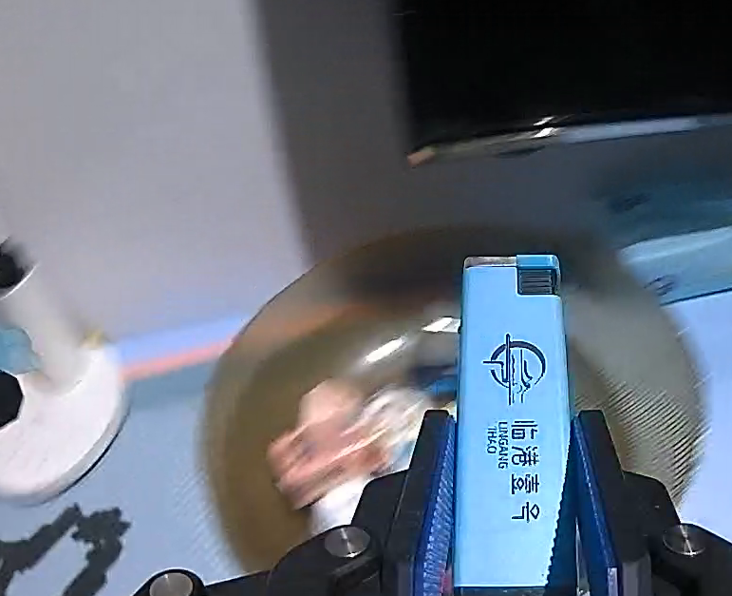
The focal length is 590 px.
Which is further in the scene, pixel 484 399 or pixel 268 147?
pixel 268 147

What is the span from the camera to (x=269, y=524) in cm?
27.1

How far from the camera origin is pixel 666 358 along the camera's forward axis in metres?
0.284

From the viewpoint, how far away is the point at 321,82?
0.390 metres

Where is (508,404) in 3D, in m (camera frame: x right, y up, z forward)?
(0.028, -0.021, 0.114)

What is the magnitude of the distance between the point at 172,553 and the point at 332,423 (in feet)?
0.422

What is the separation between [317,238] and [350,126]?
95 millimetres

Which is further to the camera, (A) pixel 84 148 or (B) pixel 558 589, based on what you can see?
(A) pixel 84 148

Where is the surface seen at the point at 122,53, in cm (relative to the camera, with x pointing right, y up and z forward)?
(-18.0, 16.4, 36.5)

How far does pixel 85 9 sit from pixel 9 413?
0.946 feet

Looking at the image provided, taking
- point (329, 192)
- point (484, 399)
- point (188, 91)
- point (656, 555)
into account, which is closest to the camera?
point (656, 555)

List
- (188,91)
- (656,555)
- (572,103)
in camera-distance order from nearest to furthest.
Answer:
(656,555) → (572,103) → (188,91)

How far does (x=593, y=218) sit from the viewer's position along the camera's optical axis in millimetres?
430

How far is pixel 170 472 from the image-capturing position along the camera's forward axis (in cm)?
36.1

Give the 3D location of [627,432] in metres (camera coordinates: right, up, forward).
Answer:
(0.141, -0.076, 0.296)

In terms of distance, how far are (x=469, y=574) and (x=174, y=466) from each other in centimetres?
31.0

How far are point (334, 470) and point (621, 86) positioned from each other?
0.264 metres

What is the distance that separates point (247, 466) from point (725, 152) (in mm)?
444

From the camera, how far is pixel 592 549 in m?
0.080

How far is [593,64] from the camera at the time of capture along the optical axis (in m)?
0.282

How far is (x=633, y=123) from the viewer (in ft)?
0.986

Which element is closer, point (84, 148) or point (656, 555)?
point (656, 555)

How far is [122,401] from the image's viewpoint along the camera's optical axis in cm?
41.7
